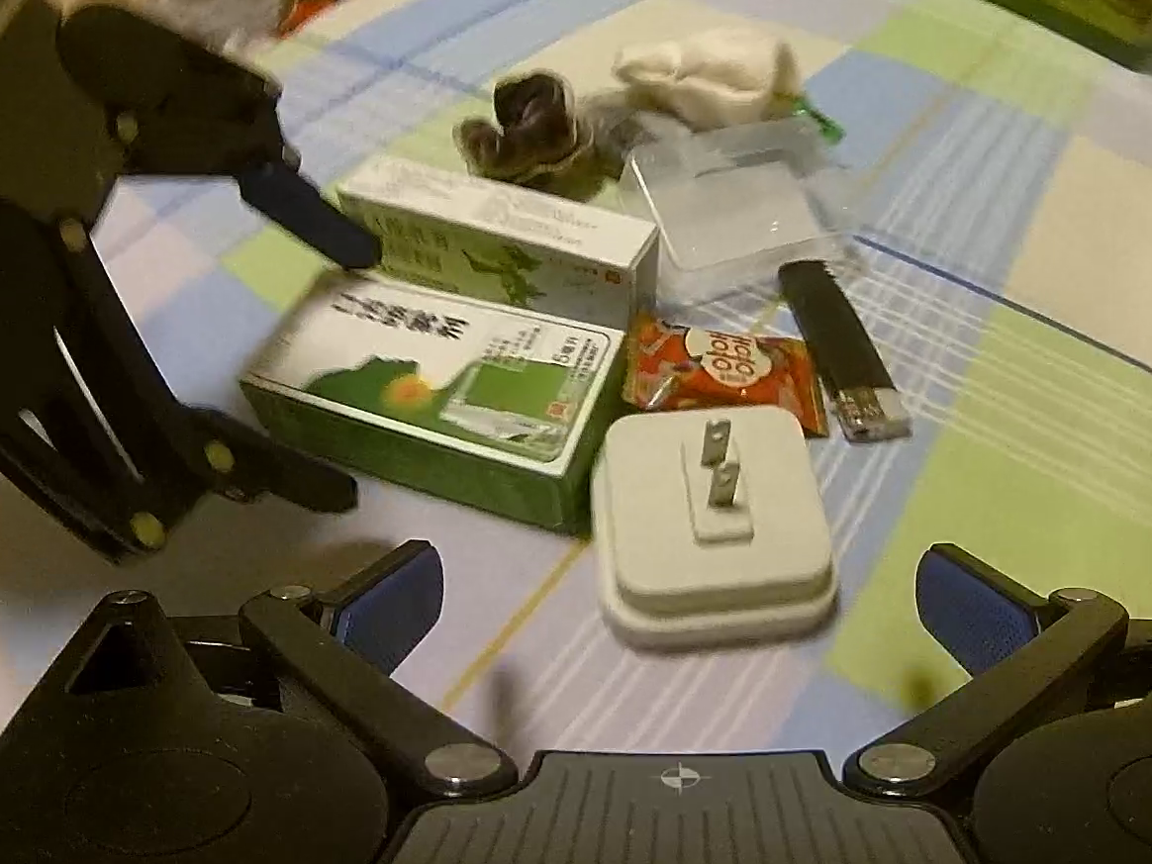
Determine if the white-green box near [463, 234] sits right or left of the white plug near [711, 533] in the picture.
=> Left
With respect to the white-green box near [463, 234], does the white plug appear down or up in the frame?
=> Down
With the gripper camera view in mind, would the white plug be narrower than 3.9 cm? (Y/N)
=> N
